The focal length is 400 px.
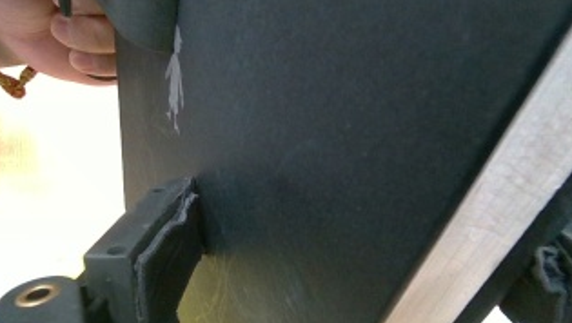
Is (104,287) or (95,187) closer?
(104,287)

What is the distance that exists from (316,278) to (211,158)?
1.48 inches

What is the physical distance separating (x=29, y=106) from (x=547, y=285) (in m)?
0.41

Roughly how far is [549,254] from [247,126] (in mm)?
59

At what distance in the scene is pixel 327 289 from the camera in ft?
0.20

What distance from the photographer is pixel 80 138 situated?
33.9 centimetres

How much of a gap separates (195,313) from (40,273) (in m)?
0.17

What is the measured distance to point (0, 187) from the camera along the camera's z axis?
28.4 cm

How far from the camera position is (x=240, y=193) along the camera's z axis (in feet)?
0.26

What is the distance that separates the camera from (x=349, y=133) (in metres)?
0.05

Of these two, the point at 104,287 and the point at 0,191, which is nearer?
the point at 104,287

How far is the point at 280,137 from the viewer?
0.07 m

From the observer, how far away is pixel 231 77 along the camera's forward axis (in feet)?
0.25

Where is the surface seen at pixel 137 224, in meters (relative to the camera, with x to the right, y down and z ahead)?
(-0.028, 0.012, 0.075)

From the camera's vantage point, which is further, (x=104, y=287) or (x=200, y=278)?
(x=200, y=278)

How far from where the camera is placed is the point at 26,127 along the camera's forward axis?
33.9 centimetres

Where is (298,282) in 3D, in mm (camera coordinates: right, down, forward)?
(2, 21, 68)

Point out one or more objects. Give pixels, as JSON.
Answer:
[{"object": "pale page block", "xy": [496, 189]}]
